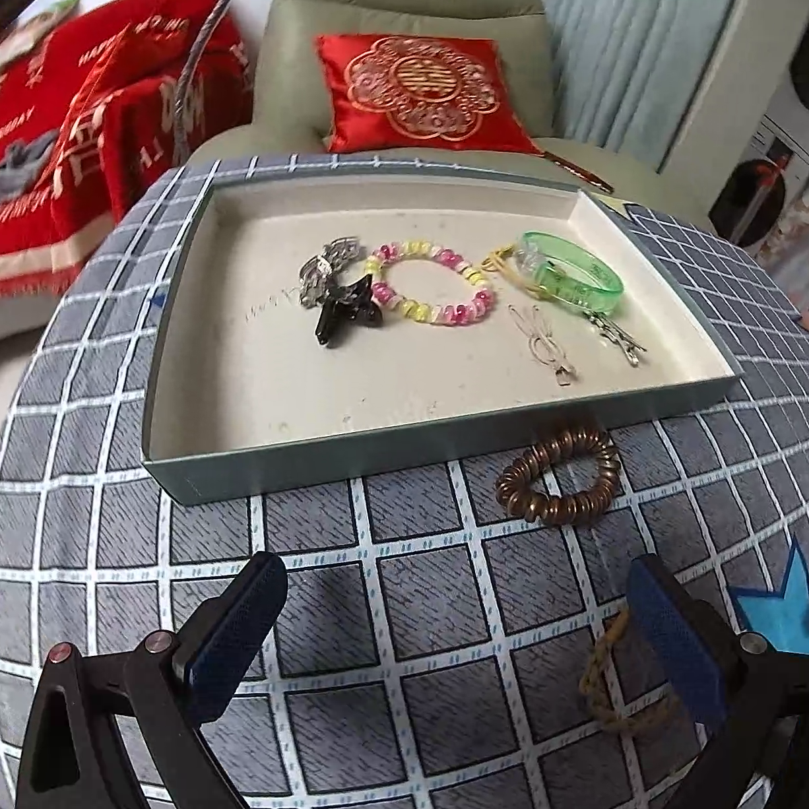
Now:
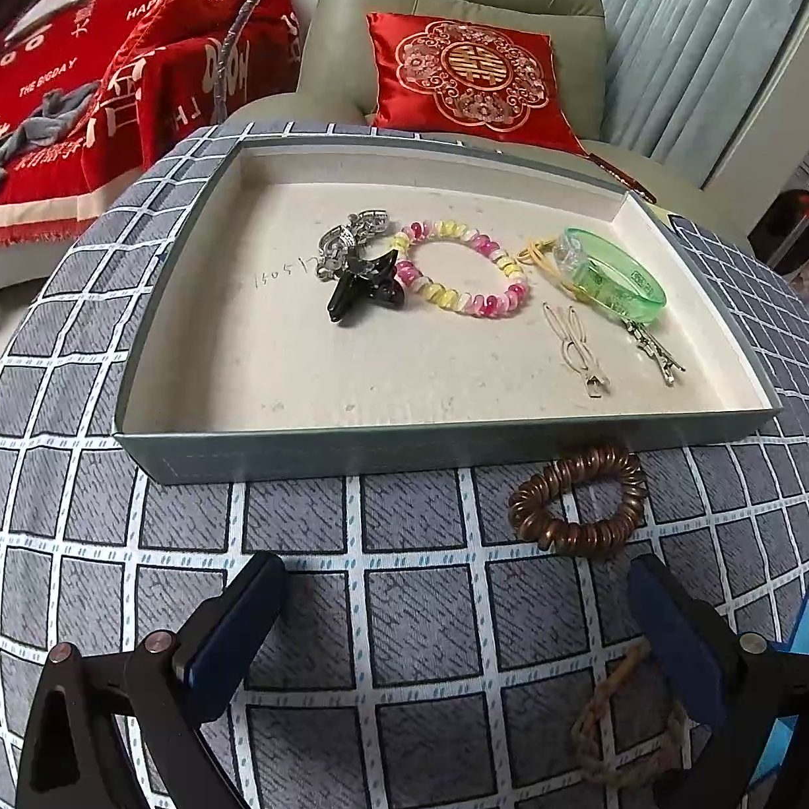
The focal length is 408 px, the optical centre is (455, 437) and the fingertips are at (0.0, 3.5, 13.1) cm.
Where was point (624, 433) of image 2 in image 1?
[594, 413]
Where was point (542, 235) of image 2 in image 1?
[502, 242]
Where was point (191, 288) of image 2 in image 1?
[189, 326]
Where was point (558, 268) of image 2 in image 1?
[519, 271]
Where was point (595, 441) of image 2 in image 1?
[567, 423]
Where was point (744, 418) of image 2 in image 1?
[707, 386]
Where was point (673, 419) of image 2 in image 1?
[634, 395]
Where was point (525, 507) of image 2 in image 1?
[510, 487]
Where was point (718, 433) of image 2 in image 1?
[685, 404]
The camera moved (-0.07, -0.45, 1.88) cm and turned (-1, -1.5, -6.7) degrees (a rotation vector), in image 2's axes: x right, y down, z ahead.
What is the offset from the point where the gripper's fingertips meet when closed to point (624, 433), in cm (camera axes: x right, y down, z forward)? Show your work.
Same point in image 1: (594, 413)
Lens distortion: too large to triangulate
Depth ≈ 14.2 cm
Right of the camera ≈ 6.3 cm
Down from the camera ≈ -0.2 cm
Offset = (right, down, depth) - fingertips = (6.3, -0.2, 14.2) - (0.0, 3.5, 13.1) = (6.3, -3.7, 1.1) cm
Between the fingers? no
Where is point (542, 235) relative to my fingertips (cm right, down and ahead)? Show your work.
Same point in image 1: (502, 242)
Lens distortion: too large to triangulate
Depth ≈ 23.8 cm
Right of the camera ≈ 5.7 cm
Down from the camera ≈ -13.2 cm
Offset = (right, down, depth) - fingertips = (5.7, -13.2, 23.8) - (0.0, 3.5, 13.1) = (5.7, -16.7, 10.7) cm
Between the fingers? no
